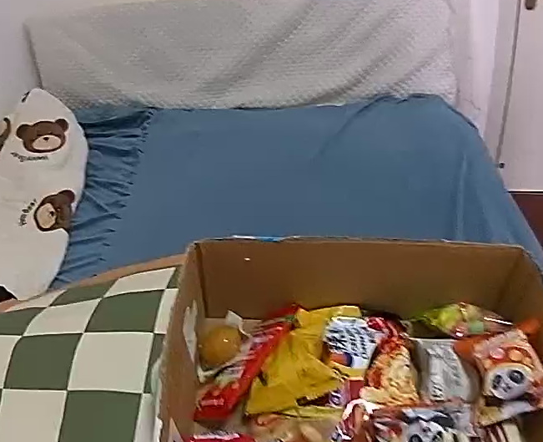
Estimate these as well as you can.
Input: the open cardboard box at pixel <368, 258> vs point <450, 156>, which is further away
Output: point <450, 156>
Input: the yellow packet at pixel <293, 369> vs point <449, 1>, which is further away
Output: point <449, 1>
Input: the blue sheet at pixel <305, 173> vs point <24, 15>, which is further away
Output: point <24, 15>
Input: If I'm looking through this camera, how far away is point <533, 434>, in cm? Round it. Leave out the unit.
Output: 40
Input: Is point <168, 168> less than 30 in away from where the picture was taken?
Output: No
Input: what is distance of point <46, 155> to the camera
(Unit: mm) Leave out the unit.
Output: 1408
